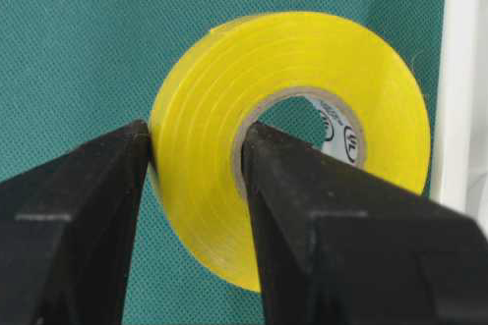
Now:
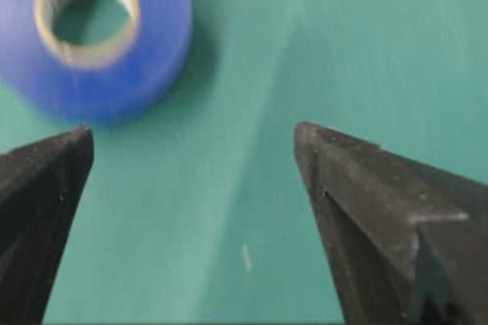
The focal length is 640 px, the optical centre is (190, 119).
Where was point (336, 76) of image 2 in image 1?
out of view
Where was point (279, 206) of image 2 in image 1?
out of view
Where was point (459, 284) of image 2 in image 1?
on the gripper
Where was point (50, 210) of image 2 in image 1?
on the gripper
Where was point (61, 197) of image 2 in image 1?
on the gripper
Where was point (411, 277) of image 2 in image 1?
on the gripper
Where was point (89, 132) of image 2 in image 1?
on the gripper
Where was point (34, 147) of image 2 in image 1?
on the gripper
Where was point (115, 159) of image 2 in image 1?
out of view
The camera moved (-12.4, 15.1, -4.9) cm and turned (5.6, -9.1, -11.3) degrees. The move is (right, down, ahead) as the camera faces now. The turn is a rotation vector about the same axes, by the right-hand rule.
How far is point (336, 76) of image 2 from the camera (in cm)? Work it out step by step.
Same point in image 1: out of view, so can't triangulate
Depth by eye ≈ 24.5 cm
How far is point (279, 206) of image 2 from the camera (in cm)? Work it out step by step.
Same point in image 1: out of view, so can't triangulate
Depth by eye ≈ 23.4 cm
